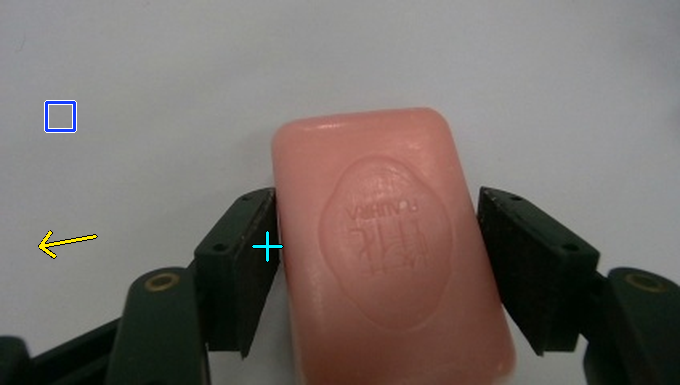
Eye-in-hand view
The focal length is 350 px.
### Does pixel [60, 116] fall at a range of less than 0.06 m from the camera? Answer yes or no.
No.

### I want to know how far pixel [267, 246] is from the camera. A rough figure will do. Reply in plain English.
Pixel [267, 246] sits about 0.08 m away.

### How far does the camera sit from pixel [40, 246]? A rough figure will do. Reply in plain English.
That's 0.11 m.

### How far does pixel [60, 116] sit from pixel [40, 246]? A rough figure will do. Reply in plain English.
That's roughly 0.05 m.

